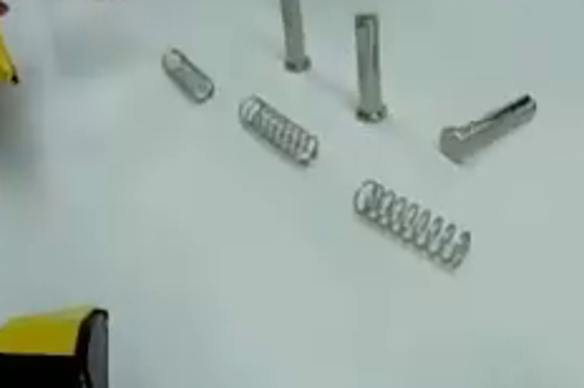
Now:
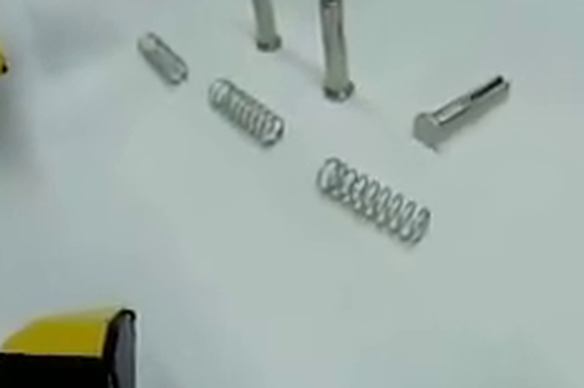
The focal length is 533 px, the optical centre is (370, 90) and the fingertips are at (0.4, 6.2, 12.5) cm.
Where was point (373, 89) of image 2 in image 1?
[402, 108]
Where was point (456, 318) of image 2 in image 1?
[493, 338]
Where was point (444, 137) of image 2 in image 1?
[470, 151]
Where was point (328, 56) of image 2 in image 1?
[362, 78]
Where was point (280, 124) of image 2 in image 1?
[314, 144]
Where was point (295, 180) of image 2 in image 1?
[329, 200]
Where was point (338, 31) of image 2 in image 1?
[373, 53]
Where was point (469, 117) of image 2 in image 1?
[495, 133]
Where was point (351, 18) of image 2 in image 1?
[383, 41]
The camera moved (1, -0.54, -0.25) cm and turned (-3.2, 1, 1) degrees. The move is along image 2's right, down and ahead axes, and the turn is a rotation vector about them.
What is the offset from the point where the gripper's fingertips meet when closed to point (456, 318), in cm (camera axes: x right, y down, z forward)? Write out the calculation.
Same point in image 1: (493, 338)
Lens distortion: too large to triangulate
Depth by eye ≈ 18.0 cm
Right of the camera ≈ 3.2 cm
Down from the camera ≈ 8.3 cm
Offset = (right, down, depth) - fingertips = (3.2, 8.3, 18.0) - (0.4, 6.2, 12.5) = (2.8, 2.1, 5.5) cm
Between the fingers? no
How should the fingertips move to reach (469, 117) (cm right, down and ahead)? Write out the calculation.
Same point in image 1: (495, 133)
Lens distortion: too large to triangulate
Depth by eye ≈ 27.1 cm
Right of the camera = (x - centre x) × depth / focal length = (469 - 370) × 27.1 / 533 = 5.0 cm
Down from the camera = (y - centre y) × depth / focal length = (117 - 90) × 27.1 / 533 = 1.4 cm
Offset = (right, down, depth) - fingertips = (5.0, 1.4, 27.1) - (0.4, 6.2, 12.5) = (4.6, -4.8, 14.6) cm
Between the fingers? no
